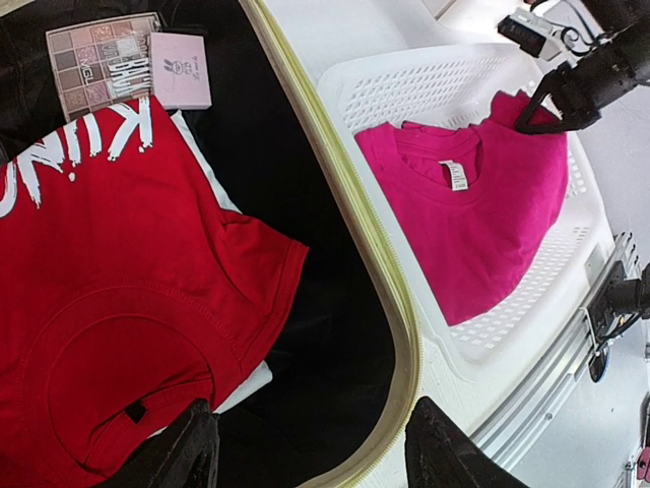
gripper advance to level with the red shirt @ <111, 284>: 4.3 inches.
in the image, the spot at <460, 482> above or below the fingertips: Below.
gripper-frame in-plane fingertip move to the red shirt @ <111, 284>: 5.3 inches left; 1.1 inches down.
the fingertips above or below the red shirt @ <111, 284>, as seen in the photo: Below.
